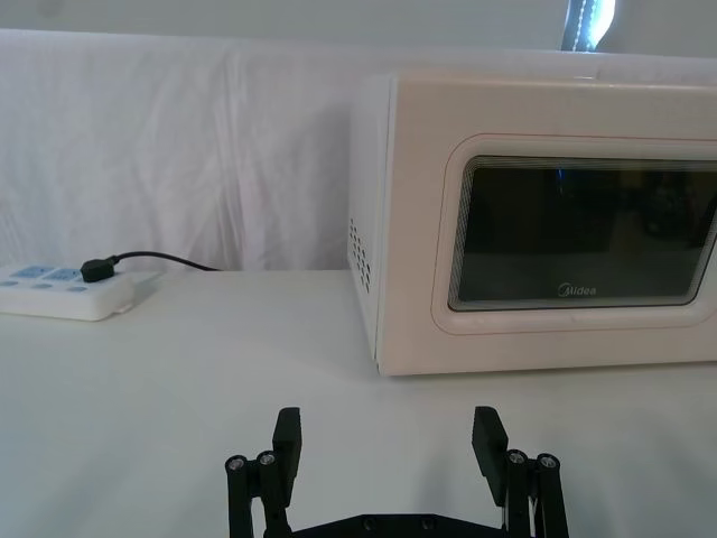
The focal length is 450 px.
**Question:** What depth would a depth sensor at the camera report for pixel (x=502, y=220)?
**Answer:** Approximately 34.7 cm

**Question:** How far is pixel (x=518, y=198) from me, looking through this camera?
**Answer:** Approximately 34.0 cm

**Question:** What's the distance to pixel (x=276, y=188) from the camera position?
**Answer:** Approximately 66.0 cm

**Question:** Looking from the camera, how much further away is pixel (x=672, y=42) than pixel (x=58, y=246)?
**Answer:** Approximately 21.0 cm

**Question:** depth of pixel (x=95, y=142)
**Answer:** Approximately 61.0 cm

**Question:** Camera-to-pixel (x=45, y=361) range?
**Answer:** Approximately 40.3 cm

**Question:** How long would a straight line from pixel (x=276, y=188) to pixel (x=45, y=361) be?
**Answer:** Approximately 36.6 cm

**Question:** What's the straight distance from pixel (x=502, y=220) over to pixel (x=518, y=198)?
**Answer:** Approximately 2.0 cm

